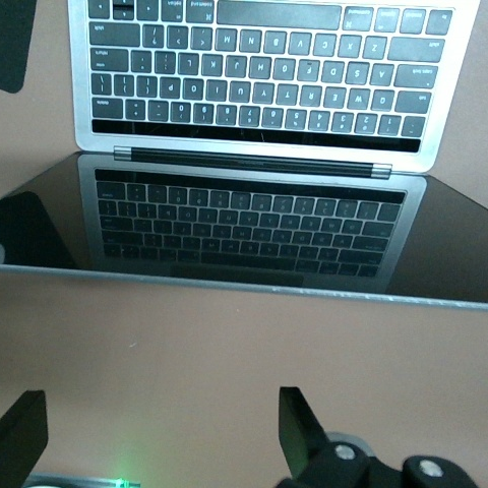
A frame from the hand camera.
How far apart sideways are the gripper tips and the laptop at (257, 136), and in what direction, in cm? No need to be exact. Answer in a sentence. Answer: The off-center distance of the laptop at (257, 136) from the gripper centerline is 7 cm to the right.
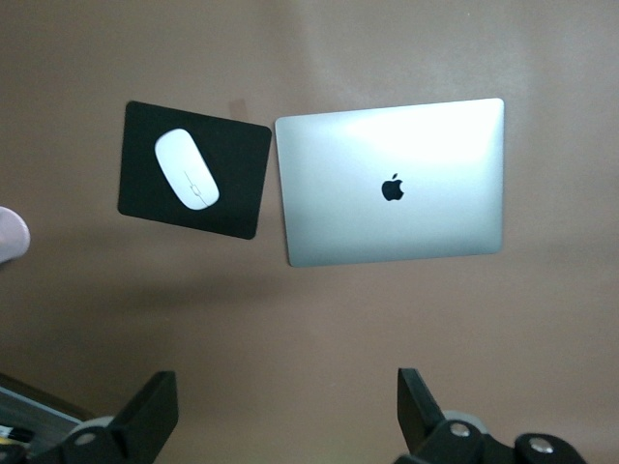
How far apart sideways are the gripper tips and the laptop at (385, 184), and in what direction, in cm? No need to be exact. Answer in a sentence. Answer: The off-center distance of the laptop at (385, 184) from the gripper centerline is 11 cm to the right.
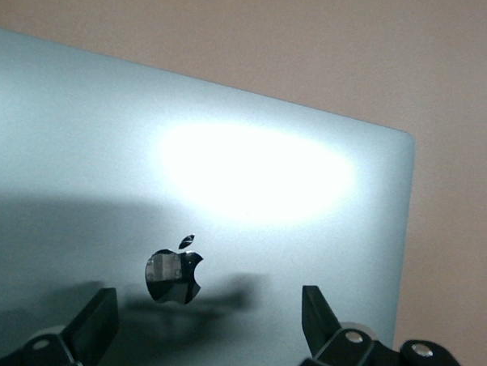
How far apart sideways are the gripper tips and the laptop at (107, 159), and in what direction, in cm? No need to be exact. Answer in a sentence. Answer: The off-center distance of the laptop at (107, 159) from the gripper centerline is 5 cm to the left.
